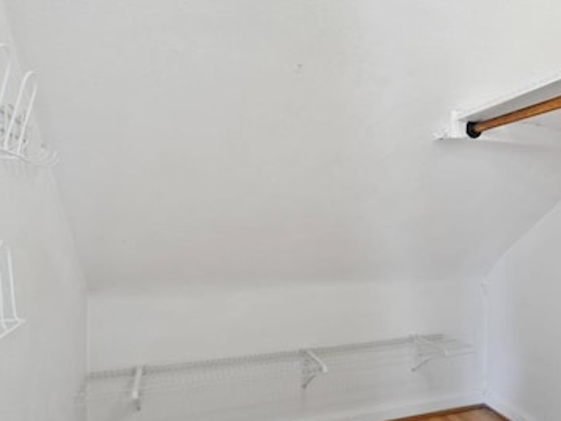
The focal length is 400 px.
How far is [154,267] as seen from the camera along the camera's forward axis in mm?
1970

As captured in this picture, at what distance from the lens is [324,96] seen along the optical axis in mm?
1359

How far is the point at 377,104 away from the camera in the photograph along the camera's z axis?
1406 mm

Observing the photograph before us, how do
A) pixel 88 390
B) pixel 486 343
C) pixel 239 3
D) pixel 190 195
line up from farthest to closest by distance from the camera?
pixel 486 343 > pixel 88 390 > pixel 190 195 > pixel 239 3

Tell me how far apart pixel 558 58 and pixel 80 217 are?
1.88m

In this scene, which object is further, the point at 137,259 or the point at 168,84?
the point at 137,259

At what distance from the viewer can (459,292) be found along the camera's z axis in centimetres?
255

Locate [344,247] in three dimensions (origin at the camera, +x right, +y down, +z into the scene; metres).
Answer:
(0.34, 0.19, 2.06)

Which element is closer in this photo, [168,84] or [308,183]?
[168,84]

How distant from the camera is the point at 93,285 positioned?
6.62 feet

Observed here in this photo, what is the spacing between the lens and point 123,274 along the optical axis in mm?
1971

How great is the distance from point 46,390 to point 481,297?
2457 millimetres

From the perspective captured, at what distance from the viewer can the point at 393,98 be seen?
1.39 metres

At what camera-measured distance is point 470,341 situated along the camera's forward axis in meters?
2.56

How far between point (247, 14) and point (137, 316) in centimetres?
158

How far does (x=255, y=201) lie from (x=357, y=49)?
0.74 metres

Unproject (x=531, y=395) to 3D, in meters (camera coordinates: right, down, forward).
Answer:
(1.51, 1.10, 2.22)

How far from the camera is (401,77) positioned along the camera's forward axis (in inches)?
52.6

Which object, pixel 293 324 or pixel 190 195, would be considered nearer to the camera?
pixel 190 195

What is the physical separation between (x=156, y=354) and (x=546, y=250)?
221cm

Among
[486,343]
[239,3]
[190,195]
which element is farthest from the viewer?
[486,343]

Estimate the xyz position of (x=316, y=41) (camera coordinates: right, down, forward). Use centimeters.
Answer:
(12, -51, 122)

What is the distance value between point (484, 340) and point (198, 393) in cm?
188
